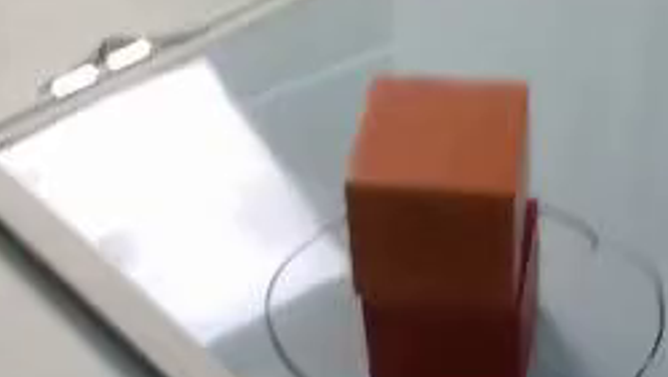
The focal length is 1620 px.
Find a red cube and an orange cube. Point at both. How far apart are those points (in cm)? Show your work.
Red cube: pixel (452, 343), depth ≈ 50.4 cm
Orange cube: pixel (439, 188), depth ≈ 45.4 cm
Offset in the image plane ≈ 4.4 cm
Depth offset = 50.4 − 45.4 = 5.0 cm
Distance = √(offset in the image plane² + depth offset²) = √(4.4² + 5.0²) = 6.7 cm
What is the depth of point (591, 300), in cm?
55.8
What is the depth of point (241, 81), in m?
0.657
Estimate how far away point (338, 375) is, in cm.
53.9
